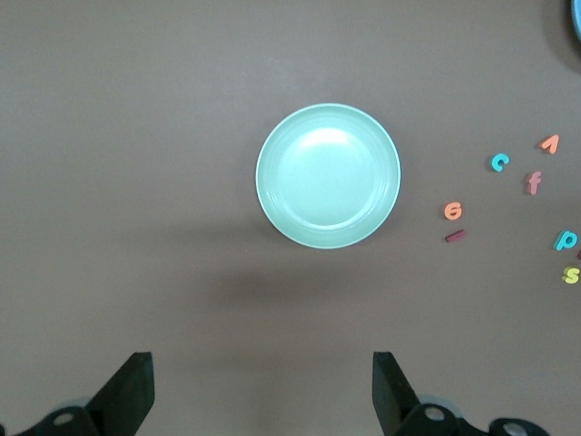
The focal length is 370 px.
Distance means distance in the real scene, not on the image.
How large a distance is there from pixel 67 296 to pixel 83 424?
1.760 ft

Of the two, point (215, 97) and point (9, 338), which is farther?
point (9, 338)

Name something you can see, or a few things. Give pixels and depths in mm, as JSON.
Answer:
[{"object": "green plate", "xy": [327, 175], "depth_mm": 527}]

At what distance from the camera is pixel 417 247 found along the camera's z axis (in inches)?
21.98

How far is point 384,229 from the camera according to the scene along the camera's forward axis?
0.55 m

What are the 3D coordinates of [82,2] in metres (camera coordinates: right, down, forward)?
(-0.271, -0.282, 0.480)

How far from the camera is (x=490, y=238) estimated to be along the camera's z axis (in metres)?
0.56

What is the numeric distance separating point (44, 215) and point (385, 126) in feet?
1.66

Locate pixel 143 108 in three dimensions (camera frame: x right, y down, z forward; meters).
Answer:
(-0.202, -0.150, 0.507)

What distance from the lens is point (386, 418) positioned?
125 mm

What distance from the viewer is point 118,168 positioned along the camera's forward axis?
521mm

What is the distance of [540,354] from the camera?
600 millimetres

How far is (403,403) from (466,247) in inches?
19.82

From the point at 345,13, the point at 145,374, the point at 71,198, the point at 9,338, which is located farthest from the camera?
the point at 9,338

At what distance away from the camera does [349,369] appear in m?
0.59

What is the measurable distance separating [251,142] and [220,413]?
43.6 centimetres

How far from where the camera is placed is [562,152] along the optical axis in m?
0.54
